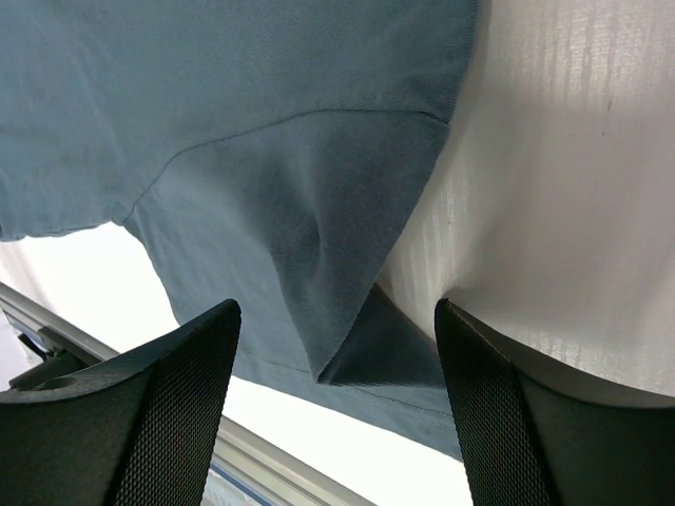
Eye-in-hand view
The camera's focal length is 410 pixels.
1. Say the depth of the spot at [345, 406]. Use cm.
I'd estimate 21.0 centimeters.
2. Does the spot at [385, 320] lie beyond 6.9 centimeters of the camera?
Yes.
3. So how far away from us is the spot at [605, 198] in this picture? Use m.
0.106 meters or so.
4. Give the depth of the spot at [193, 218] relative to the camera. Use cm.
Approximately 21.8 centimeters.
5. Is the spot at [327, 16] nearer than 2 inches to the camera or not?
No.
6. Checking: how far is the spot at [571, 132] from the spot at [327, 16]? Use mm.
Just about 80 millimeters.
